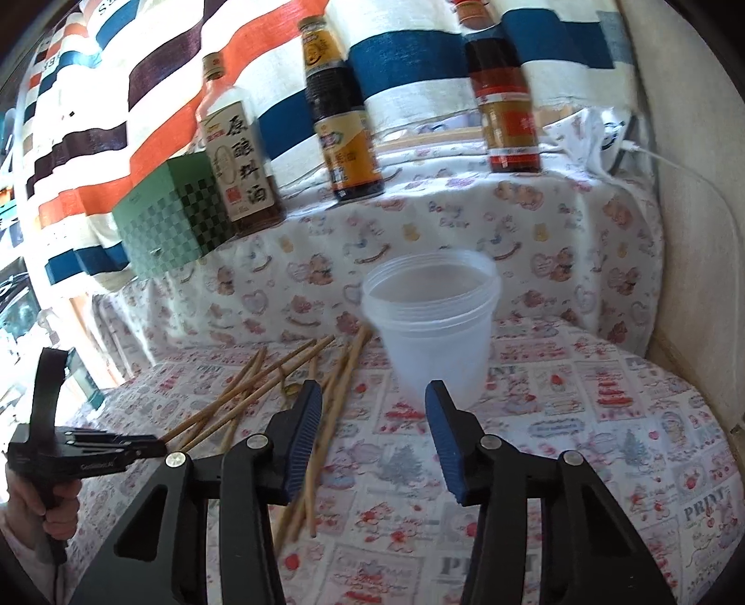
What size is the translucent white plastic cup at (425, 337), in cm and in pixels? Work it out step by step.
Real span ≈ 12.4 cm
Endpoints: (417, 402), (436, 251)
Span in pixels = √((436 − 417)² + (402 − 251)²) = 152 px
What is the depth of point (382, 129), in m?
0.246
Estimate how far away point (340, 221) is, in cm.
27.2
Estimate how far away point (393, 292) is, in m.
0.224
